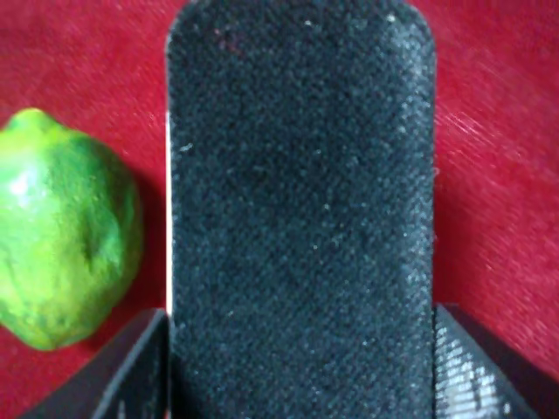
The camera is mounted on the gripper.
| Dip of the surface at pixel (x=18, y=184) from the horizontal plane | 17 deg |
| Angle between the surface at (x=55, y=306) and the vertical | 50 deg |
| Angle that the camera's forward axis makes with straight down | 13 deg |
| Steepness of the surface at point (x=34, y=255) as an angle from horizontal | 18 deg |
